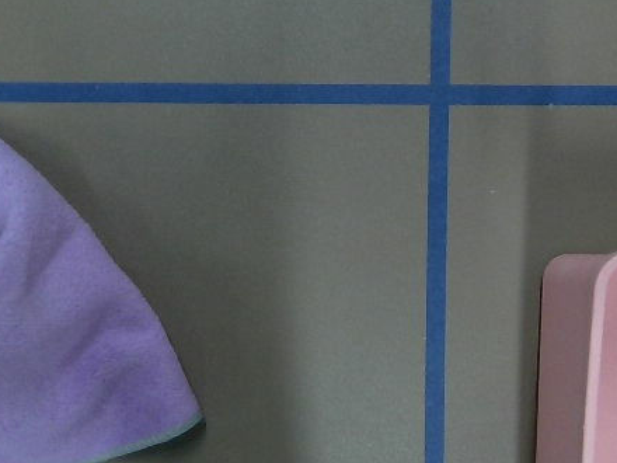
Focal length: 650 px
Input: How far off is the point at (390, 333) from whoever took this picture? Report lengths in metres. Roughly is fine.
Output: Around 0.33 m.
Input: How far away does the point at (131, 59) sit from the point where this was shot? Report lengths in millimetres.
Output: Estimated at 338 mm.
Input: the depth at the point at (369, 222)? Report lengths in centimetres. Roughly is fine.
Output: The depth is 33 cm.
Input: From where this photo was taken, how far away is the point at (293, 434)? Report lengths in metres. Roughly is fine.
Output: 0.34 m or so.
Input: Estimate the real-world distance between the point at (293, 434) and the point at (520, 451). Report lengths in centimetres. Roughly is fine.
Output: 12 cm
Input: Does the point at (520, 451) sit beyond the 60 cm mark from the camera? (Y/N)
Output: N
